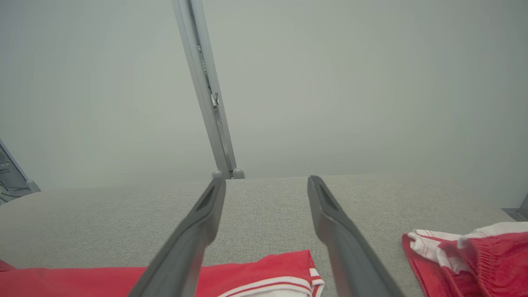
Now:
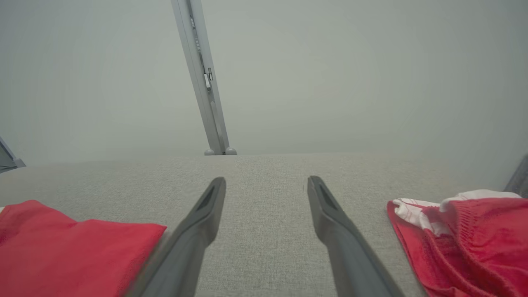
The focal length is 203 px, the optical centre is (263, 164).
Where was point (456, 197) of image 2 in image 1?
[474, 233]
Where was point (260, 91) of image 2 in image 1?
[266, 113]
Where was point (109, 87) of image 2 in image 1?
[119, 112]
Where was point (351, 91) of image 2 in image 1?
[357, 110]
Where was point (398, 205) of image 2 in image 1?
[414, 239]
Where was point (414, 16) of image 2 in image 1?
[417, 36]
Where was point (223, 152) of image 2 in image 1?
[231, 173]
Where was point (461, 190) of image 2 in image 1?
[478, 217]
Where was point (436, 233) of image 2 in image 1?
[455, 270]
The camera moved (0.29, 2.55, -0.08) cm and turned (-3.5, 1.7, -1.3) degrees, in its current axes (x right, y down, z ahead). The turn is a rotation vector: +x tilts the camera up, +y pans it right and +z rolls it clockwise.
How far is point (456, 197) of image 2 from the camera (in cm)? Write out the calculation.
Same point in image 1: (474, 233)
Lens distortion: too large to triangulate
Estimated depth ~ 18.5 cm
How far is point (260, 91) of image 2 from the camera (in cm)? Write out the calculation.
Same point in image 1: (266, 113)
Lens distortion: small
With the camera's turn undone = (266, 113) rotated by (3.5, -1.7, 1.3) degrees = (261, 100)
Shift in y = 100 - 91 = 9 px, too small to triangulate
Estimated depth ~ 61.7 cm
